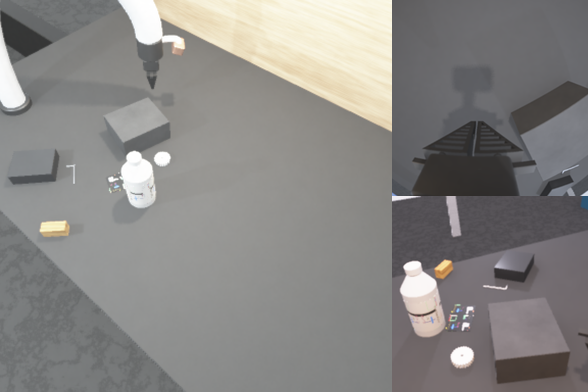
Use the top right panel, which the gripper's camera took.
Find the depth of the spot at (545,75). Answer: The depth is 179 millimetres.
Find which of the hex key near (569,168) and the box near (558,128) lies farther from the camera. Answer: The hex key lies farther out.
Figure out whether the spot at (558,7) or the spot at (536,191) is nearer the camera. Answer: The spot at (558,7) is closer.
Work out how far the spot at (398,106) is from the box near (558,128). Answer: About 275 millimetres, straight-line.
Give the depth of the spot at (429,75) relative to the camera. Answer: Its depth is about 174 millimetres.
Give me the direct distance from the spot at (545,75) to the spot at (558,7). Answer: 126 millimetres
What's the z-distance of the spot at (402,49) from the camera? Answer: It's 157 millimetres away.
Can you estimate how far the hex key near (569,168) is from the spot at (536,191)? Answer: Somewhere around 133 millimetres.
